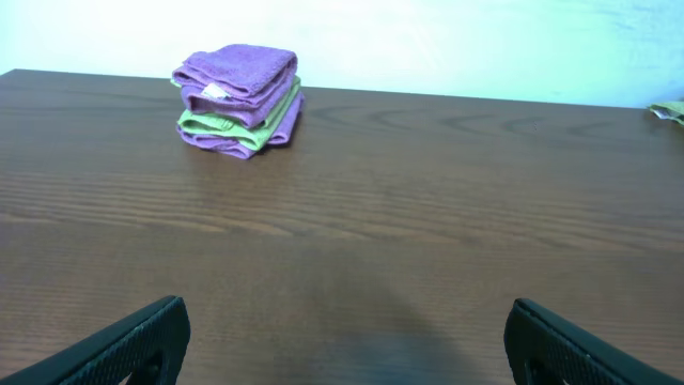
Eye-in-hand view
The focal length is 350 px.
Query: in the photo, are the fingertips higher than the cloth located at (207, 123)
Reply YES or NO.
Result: NO
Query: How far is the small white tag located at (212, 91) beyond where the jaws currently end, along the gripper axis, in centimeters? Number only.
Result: 30.8
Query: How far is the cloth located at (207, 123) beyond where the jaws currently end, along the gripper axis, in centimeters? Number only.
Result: 32.1
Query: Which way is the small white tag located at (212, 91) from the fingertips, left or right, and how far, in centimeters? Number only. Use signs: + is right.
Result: -14.1
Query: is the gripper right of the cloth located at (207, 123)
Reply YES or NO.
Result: YES
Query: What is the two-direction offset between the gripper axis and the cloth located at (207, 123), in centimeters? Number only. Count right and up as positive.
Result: -15.7, -3.1
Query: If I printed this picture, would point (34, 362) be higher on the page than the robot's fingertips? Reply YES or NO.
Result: NO
